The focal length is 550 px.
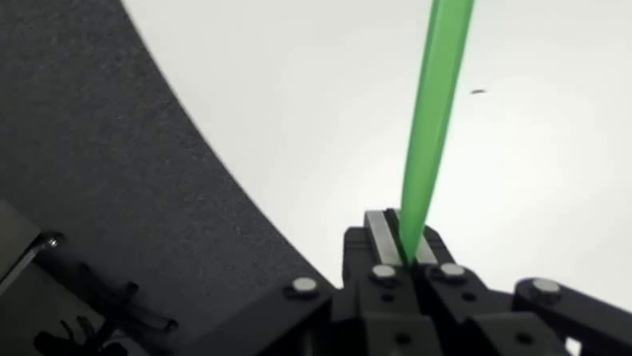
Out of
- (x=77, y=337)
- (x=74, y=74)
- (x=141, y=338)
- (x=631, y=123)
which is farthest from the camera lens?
(x=141, y=338)

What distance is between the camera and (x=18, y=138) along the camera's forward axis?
2218mm

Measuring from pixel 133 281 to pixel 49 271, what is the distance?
781mm

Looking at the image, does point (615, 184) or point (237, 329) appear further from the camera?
point (615, 184)

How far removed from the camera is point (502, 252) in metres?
0.391

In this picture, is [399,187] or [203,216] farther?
[203,216]

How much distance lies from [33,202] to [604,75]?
286.3cm

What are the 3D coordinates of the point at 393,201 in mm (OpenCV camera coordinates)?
(55, 17, 398)

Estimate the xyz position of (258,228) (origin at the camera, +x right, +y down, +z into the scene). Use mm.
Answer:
(-208, 180, 1956)

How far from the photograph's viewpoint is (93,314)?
11.211ft

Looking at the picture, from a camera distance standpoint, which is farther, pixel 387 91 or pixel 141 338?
pixel 141 338

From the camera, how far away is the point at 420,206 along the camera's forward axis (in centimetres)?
14.6

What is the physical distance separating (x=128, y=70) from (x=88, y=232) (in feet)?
4.351

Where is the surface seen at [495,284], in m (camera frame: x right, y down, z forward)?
(0.133, 0.079, 0.420)

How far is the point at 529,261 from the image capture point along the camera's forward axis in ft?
1.272

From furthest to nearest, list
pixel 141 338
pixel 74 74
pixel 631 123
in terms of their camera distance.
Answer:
pixel 141 338, pixel 74 74, pixel 631 123

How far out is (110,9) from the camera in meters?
1.444

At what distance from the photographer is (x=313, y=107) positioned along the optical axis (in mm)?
361

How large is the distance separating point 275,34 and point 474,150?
5.44 inches

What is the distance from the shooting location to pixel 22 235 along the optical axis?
2.896 meters

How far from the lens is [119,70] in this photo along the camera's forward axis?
1.621m

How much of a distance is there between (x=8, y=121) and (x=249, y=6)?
2188 millimetres

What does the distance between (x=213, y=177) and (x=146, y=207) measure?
1.718ft
